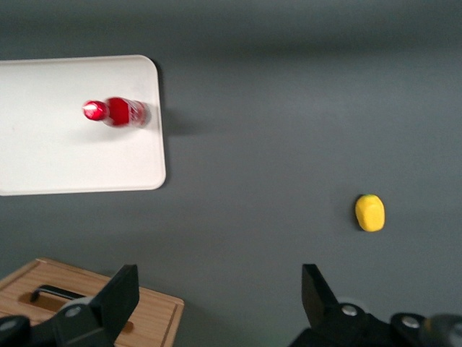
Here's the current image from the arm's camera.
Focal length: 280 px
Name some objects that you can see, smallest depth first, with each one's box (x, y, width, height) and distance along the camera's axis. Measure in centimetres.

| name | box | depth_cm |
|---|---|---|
| red bottle | [82, 97, 65, 30] | 42.3 |
| wooden cutting board | [0, 258, 184, 89] | 53.6 |
| yellow lemon | [355, 194, 30, 38] | 55.7 |
| white tray | [0, 56, 165, 139] | 57.2 |

